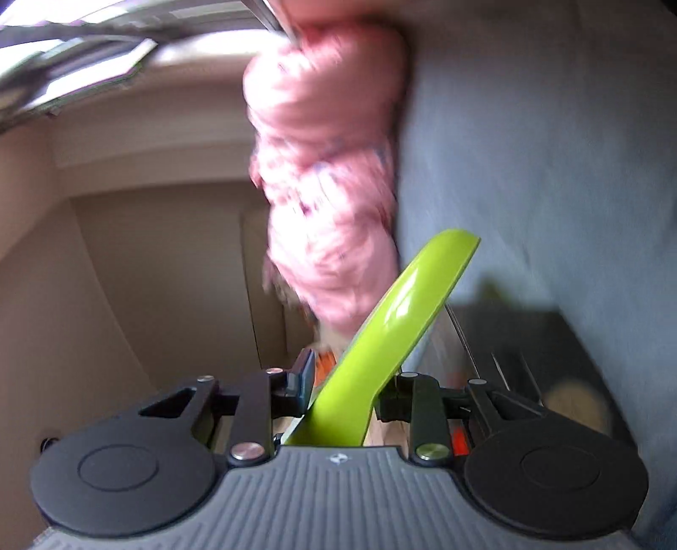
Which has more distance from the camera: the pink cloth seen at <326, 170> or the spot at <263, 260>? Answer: spot at <263, 260>
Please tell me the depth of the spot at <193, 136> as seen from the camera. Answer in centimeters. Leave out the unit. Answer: 129.6
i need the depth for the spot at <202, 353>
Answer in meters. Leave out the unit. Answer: 2.970
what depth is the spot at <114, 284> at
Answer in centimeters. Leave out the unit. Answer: 229.8
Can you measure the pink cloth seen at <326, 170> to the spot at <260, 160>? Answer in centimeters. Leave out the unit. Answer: 33.7
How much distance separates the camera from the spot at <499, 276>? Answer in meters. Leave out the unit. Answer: 0.370
